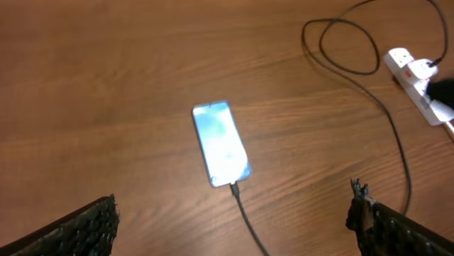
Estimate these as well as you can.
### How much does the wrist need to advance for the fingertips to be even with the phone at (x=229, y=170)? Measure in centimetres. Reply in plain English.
Something like 27.0 cm.

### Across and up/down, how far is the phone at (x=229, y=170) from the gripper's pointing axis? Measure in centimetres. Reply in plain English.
Shift 0.3 cm to the right and 17.8 cm down.

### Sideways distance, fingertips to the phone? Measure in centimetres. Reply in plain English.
0.3 cm to the right.

